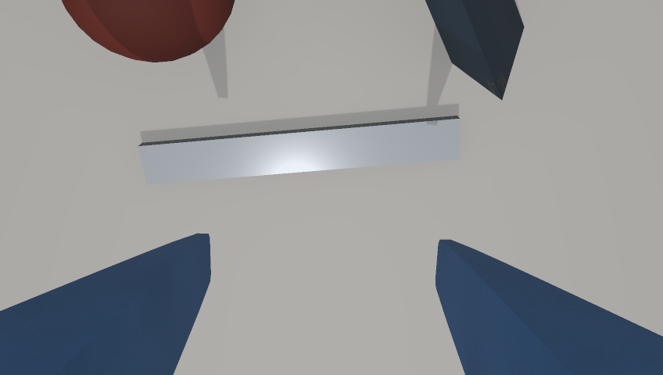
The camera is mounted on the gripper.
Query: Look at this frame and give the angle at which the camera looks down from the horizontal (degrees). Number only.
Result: 68
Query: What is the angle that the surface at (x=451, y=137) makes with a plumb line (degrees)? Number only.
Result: 90
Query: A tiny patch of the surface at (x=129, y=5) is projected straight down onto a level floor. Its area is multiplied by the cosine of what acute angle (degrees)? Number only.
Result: 23
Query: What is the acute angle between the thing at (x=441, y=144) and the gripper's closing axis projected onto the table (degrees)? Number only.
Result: 7
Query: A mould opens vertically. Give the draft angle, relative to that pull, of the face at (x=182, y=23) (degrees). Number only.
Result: 40
